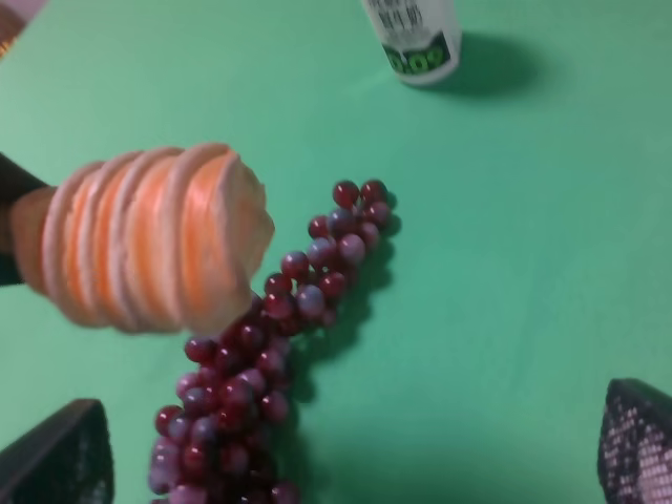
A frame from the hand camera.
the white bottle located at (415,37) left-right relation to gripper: right
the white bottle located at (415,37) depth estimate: 18.1 inches
